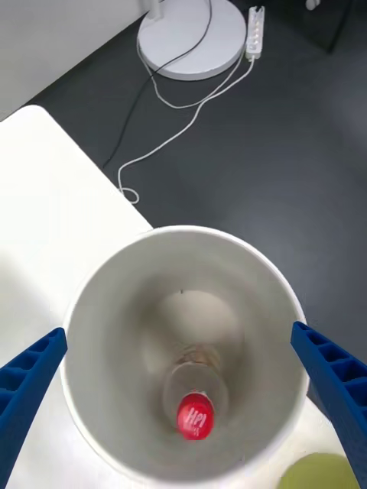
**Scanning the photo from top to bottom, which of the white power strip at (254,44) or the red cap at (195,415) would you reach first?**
The white power strip

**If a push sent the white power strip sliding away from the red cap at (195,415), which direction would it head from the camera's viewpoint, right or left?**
Right

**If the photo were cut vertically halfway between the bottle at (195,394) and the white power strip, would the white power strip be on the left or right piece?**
Right

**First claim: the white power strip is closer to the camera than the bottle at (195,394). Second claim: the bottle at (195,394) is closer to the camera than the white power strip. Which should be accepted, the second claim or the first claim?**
The second claim

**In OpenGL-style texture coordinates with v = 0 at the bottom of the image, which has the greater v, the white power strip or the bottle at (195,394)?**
The white power strip

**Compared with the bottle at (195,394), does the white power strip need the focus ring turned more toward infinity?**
Yes

